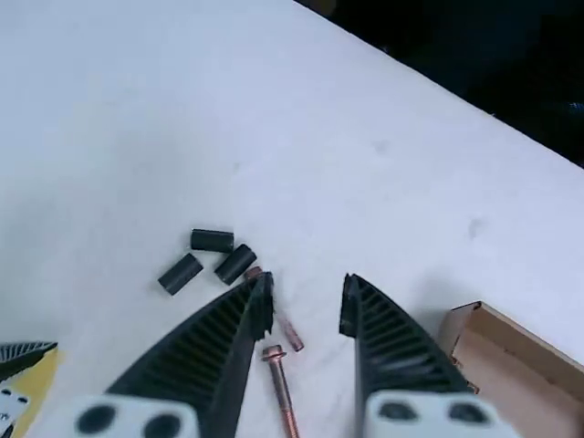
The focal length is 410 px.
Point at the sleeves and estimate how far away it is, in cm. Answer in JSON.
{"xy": [212, 240], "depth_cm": 33.4}
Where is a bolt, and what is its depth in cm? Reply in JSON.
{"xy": [281, 393], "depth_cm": 31.2}
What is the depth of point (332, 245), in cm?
35.8
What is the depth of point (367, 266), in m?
0.356
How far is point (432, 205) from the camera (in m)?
0.378
